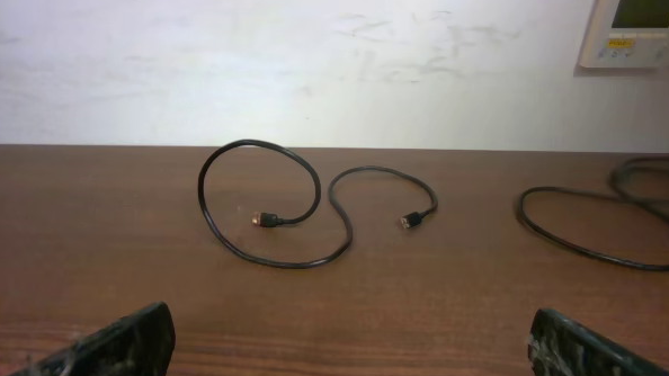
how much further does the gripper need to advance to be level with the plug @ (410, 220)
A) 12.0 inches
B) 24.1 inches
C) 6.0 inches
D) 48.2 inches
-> A
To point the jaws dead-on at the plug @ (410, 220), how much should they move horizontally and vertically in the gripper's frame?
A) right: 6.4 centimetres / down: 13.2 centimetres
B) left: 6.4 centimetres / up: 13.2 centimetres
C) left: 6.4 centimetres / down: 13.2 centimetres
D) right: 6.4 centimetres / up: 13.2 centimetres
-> A
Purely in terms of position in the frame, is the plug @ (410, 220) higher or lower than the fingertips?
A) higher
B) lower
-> A
